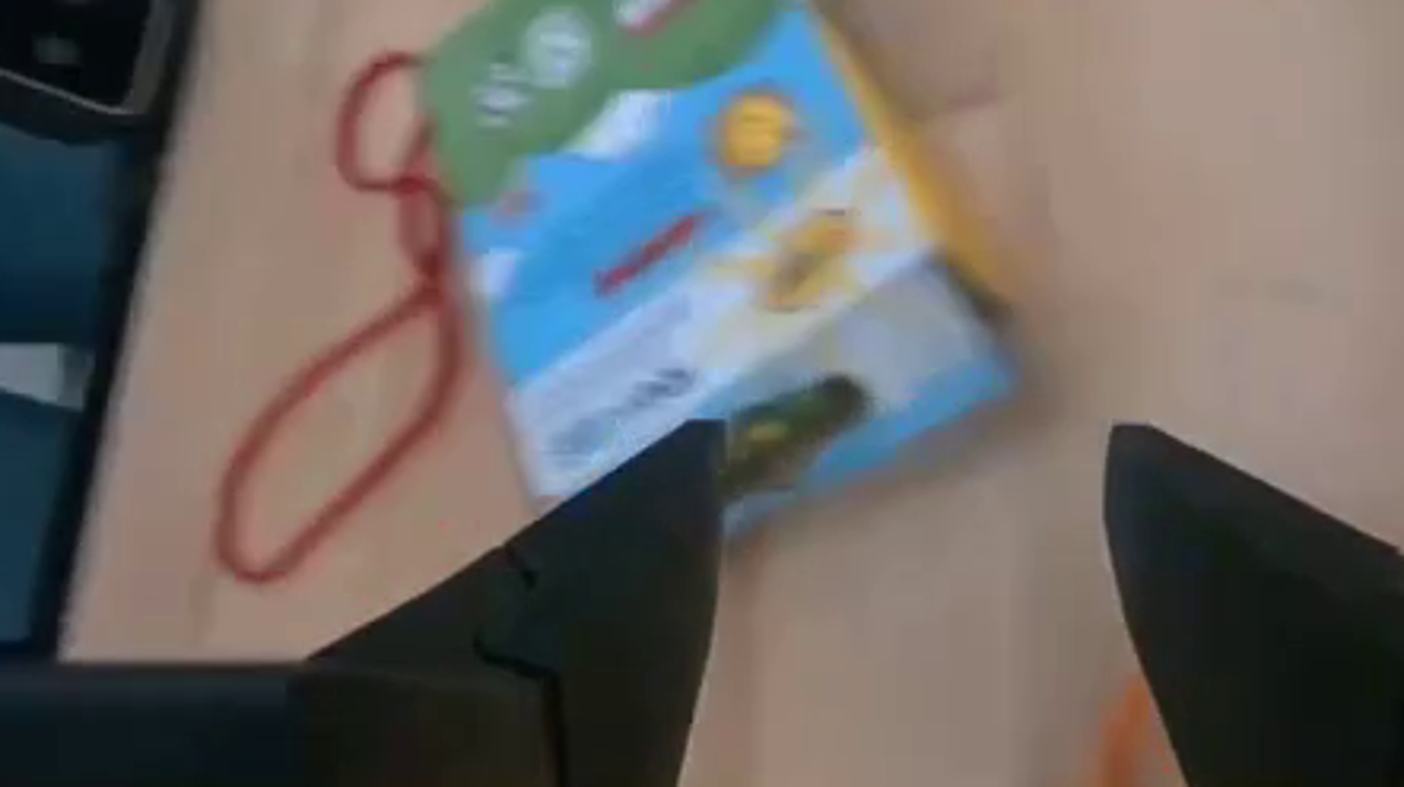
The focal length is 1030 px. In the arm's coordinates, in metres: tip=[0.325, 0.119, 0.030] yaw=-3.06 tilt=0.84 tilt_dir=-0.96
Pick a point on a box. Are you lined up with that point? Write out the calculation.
Box: at (713, 303)
Spot straight below the gripper: (1056, 504)
Gap right in the picture: about -0.041 m
Gap up in the picture: about 0.027 m
Picture right, in the arm's axes = (cos(yaw), sin(yaw)) = (cos(-3.06), sin(-3.06)) = (-0.997, -0.082)
Picture up, in the arm's axes = (-sin(yaw), cos(yaw)) = (0.082, -0.997)
Move = gap right * picture right + gap up * picture up = -0.041 * (-0.997, -0.082) + 0.027 * (0.082, -0.997) = (0.043, -0.024) m
Goal = tip + move = (0.325, 0.119) + (0.043, -0.024) = (0.368, 0.095) m
Distance to move = sqrt(0.043^2 + (-0.024)^2) = 0.049 m
Lined up (within 0.02 m)? 0.049 >= 0.02, so no
